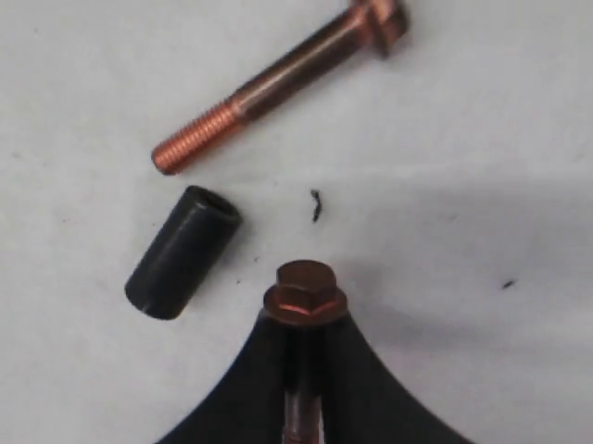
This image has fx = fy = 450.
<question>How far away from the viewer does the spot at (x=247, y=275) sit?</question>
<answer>about 13.8 cm</answer>
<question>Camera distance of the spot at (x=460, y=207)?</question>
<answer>about 13.1 cm</answer>
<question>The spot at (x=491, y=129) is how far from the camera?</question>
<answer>about 12.7 cm</answer>
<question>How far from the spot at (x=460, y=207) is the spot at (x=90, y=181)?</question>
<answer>about 10.9 cm</answer>
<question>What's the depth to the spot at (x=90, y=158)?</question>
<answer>about 13.6 cm</answer>
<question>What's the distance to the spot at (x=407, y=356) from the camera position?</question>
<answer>about 13.9 cm</answer>
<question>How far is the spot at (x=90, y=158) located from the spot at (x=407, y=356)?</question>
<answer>about 11.2 cm</answer>
